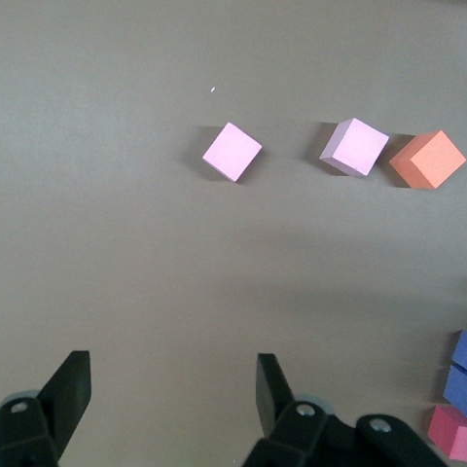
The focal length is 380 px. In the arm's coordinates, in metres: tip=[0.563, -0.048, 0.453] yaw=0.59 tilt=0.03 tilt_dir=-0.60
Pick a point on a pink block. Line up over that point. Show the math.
Pink block: at (233, 150)
Spot straight below the gripper: (187, 243)
Error right in the picture ~ 0.070 m
Error up in the picture ~ 0.141 m
Picture right, in the arm's axes = (cos(yaw), sin(yaw)) = (cos(0.59), sin(0.59)) = (0.831, 0.556)
Picture up, in the arm's axes = (-sin(yaw), cos(yaw)) = (-0.556, 0.831)
Move = error right * picture right + error up * picture up = 0.070 * (0.831, 0.556) + 0.141 * (-0.556, 0.831) = (-0.020, 0.156) m
New position = tip + move = (0.563, -0.048) + (-0.020, 0.156) = (0.543, 0.108) m
Distance to move = sqrt((-0.020)**2 + 0.156**2) = 0.157 m
Lined up already (within 0.02 m)? 0.157 >= 0.02, so no
